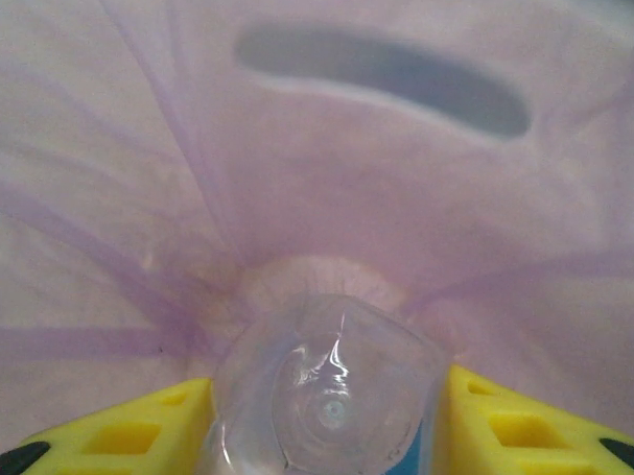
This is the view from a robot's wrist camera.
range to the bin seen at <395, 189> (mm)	190
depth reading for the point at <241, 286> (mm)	361
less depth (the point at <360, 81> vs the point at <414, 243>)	point at <360, 81>
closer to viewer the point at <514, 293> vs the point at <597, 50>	point at <597, 50>
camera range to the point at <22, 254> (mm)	153
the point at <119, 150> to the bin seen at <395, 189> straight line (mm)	116
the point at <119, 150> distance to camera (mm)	146
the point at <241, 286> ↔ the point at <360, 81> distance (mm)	263
